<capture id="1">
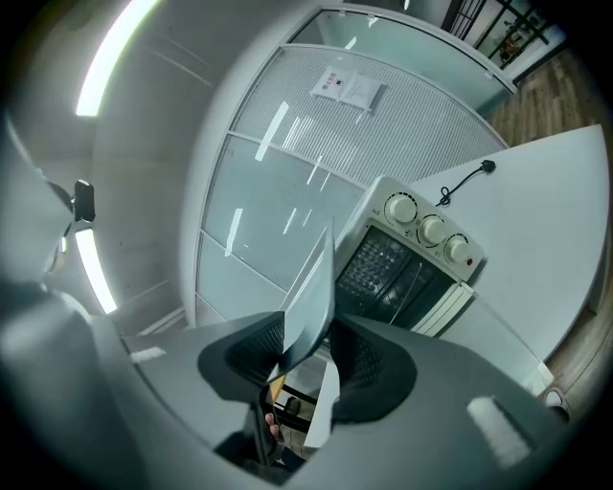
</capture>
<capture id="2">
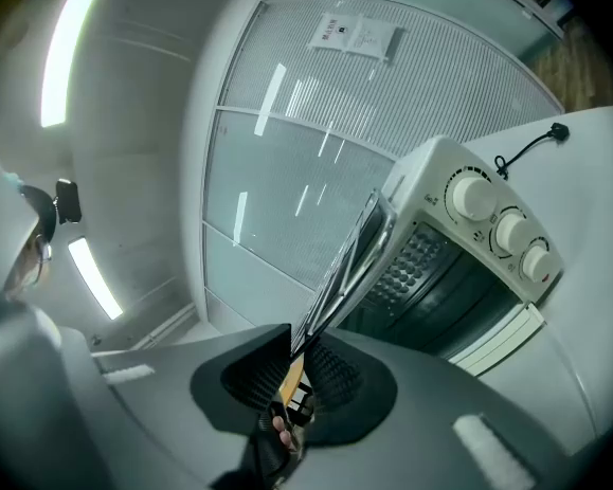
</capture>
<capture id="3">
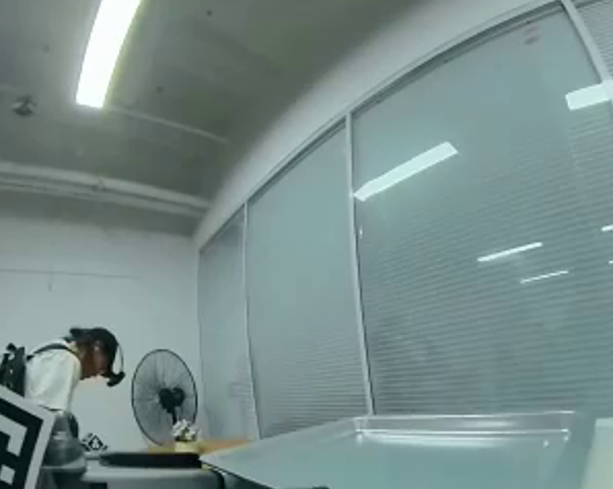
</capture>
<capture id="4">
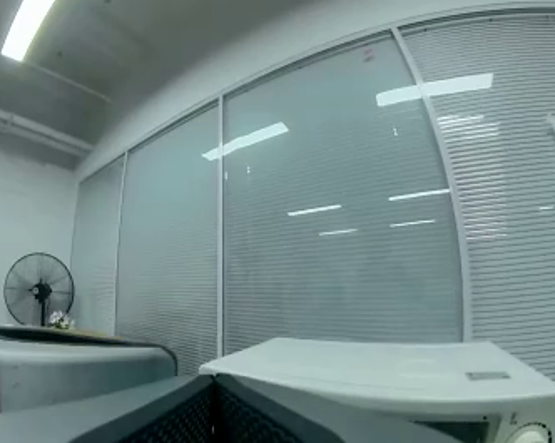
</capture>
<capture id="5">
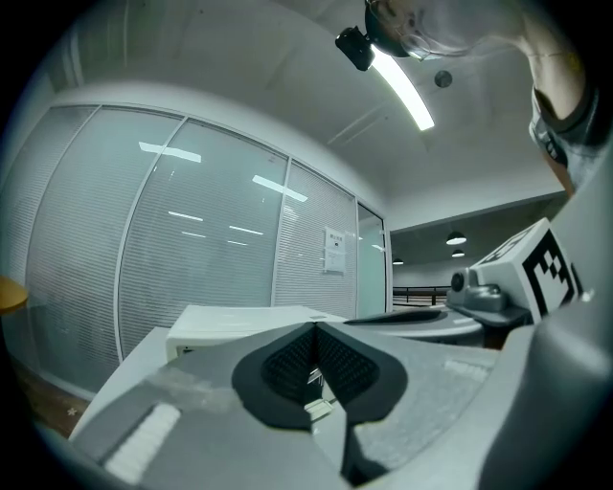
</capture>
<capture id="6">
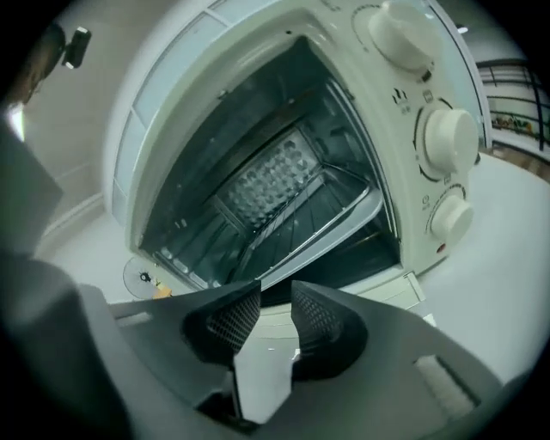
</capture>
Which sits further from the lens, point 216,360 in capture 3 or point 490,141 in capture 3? point 216,360 in capture 3
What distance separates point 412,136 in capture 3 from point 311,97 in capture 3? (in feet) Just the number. 3.2
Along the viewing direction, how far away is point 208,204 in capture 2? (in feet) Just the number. 4.5
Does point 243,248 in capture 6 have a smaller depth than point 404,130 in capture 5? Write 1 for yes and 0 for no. 1
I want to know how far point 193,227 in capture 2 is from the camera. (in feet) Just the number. 5.2
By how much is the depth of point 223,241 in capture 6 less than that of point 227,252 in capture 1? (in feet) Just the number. 3.6
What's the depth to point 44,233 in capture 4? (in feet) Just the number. 6.6
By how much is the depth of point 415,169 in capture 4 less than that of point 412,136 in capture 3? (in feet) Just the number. 0.8
